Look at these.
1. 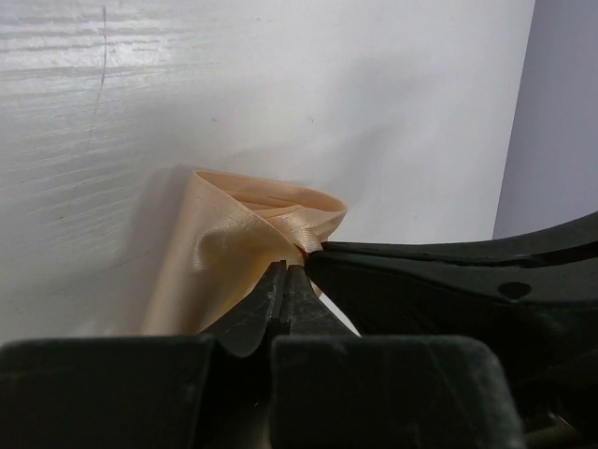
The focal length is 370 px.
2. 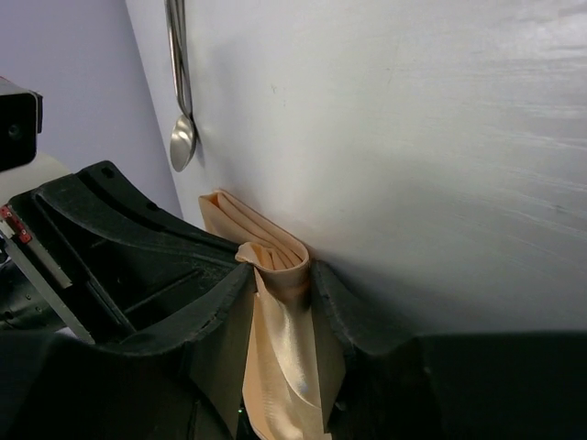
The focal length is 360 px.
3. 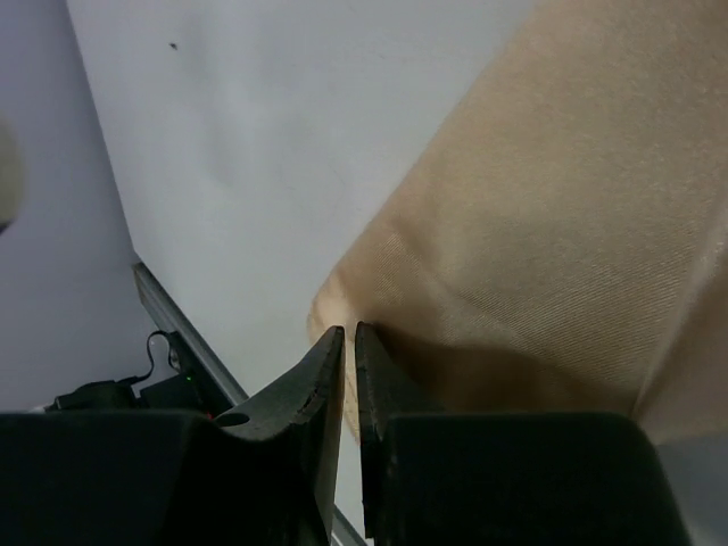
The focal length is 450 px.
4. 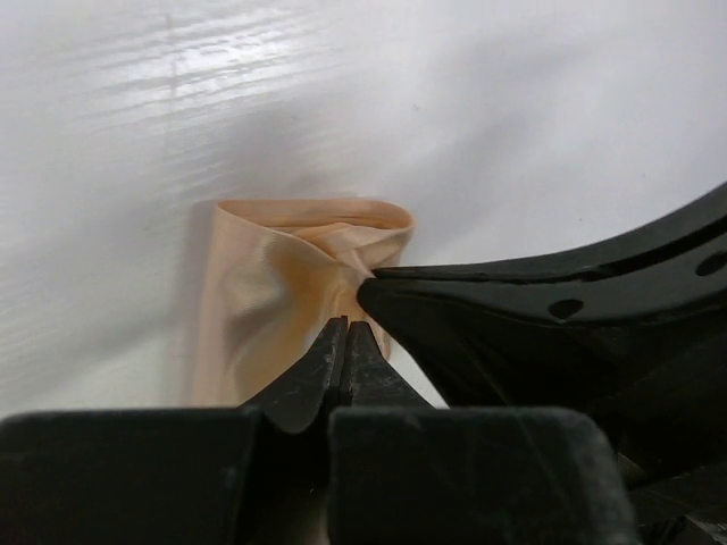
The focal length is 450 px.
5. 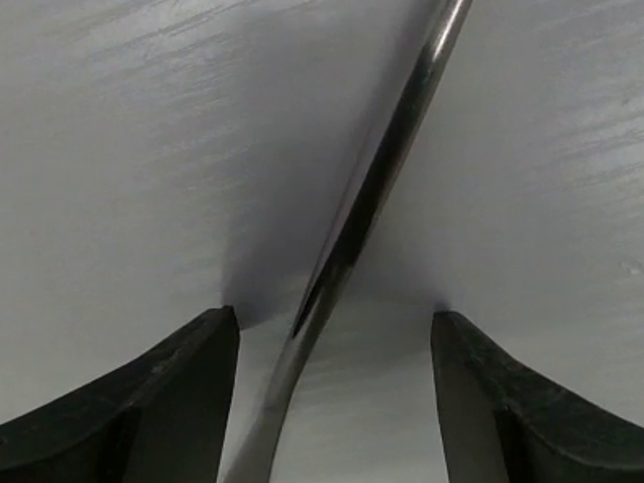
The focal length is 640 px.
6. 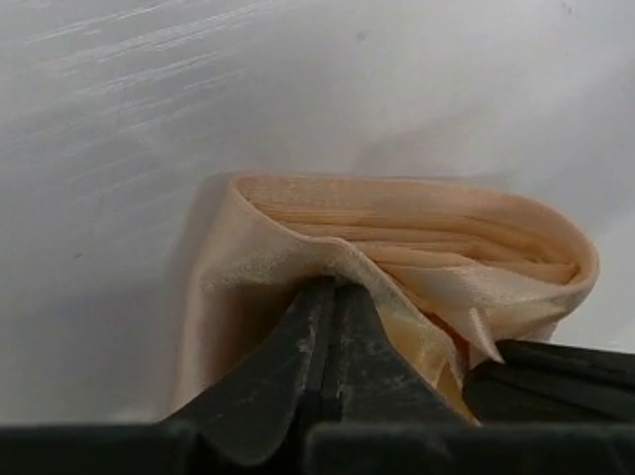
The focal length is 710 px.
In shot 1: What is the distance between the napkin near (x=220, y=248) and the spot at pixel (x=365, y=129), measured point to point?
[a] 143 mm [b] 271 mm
a
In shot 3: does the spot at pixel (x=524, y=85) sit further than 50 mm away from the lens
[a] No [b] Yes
b
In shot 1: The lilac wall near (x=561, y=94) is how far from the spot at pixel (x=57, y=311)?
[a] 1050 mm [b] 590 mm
b
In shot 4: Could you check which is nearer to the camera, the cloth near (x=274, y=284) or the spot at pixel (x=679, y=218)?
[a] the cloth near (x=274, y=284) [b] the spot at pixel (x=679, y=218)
b
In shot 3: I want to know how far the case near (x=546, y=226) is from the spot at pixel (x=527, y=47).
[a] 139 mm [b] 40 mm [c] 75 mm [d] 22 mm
b
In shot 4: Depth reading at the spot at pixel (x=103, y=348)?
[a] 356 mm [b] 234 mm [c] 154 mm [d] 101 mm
c
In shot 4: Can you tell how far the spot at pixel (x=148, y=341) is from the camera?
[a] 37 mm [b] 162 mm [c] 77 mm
b
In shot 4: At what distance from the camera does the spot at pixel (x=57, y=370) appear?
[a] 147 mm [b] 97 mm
a
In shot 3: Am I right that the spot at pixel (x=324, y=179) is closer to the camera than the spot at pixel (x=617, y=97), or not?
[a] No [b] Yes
a
